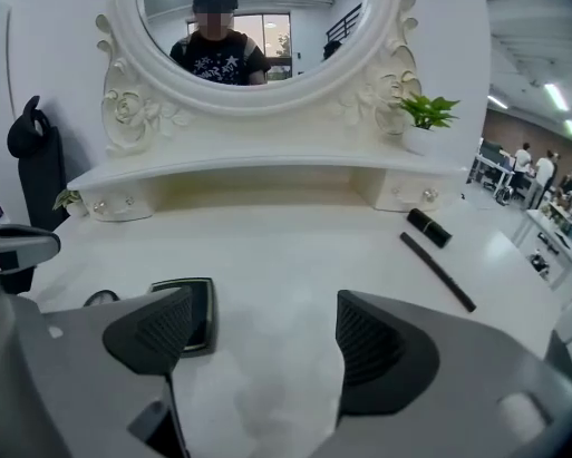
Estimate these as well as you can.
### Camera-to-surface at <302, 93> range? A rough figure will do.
~222 mm

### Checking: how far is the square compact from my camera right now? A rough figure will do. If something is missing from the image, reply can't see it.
~115 mm

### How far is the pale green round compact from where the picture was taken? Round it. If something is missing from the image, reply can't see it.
can't see it

